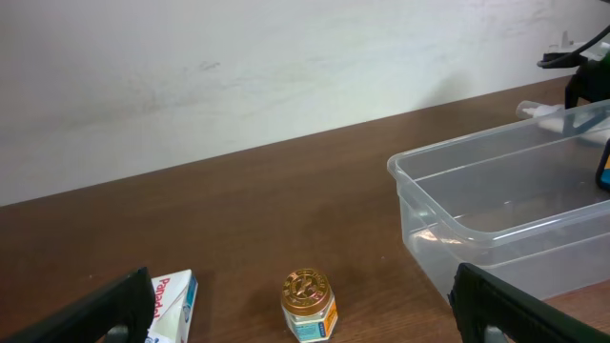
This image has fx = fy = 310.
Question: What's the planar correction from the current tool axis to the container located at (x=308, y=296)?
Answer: 0.1 in right; 4.6 in down

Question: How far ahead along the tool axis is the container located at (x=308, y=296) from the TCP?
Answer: Approximately 3.9 in

